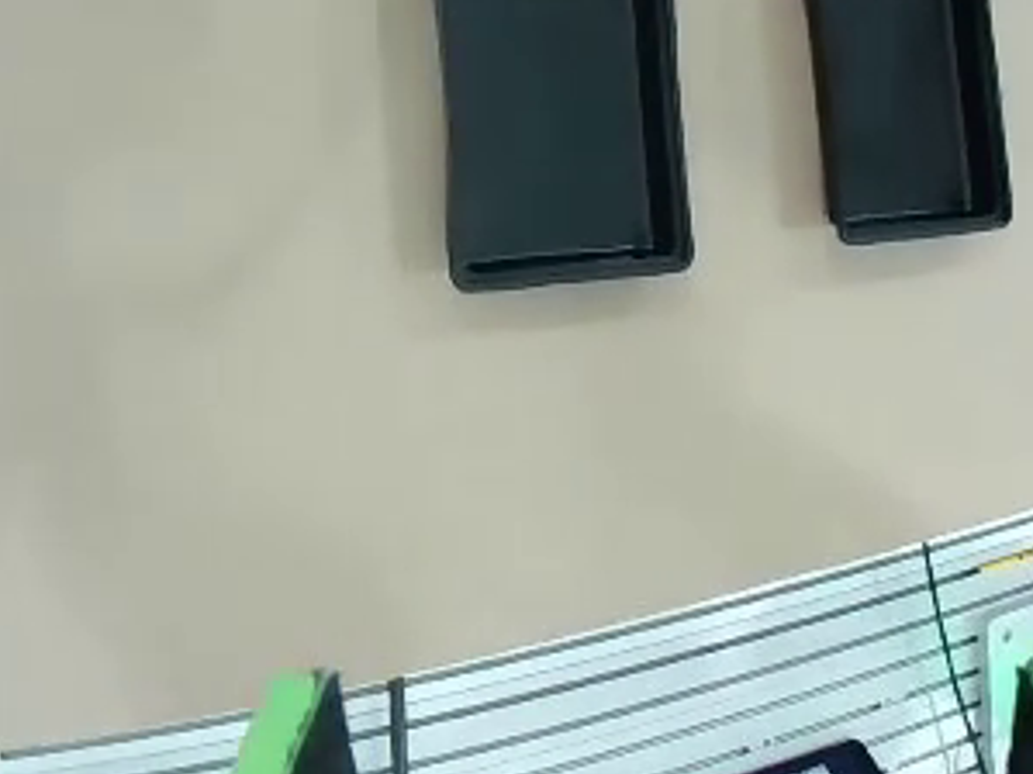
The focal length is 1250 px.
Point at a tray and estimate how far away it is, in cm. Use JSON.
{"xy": [554, 19], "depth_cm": 67.9}
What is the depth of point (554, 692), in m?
0.838
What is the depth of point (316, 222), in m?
0.624
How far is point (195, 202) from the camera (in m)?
0.595
